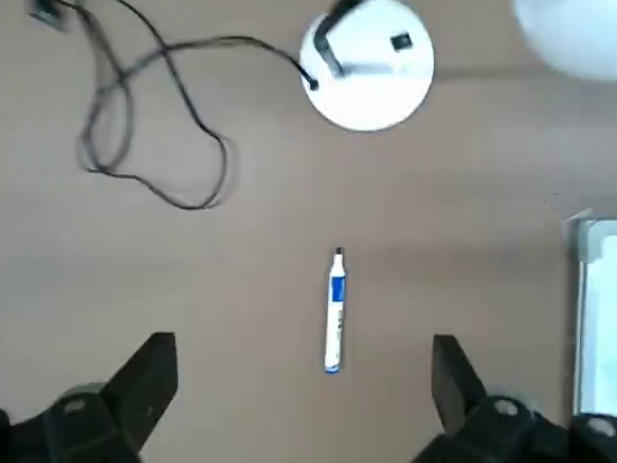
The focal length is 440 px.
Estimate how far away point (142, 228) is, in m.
0.484
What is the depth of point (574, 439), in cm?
9.0
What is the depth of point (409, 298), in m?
0.475
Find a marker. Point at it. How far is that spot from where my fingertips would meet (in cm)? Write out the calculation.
Where the fingertips would meet: at (307, 341), depth ≈ 15.6 cm
Marker: at (336, 277), depth ≈ 47.0 cm
Ahead = object depth − fingertip depth = 47.0 − 15.6 = 31.4 cm
Right of the fingertips ≈ 1.5 cm
Down from the fingertips ≈ 3.3 cm
Straight-line distance = √(ahead² + right² + down²) = √(31.4² + 1.5² + 3.3²) = 31.6 cm
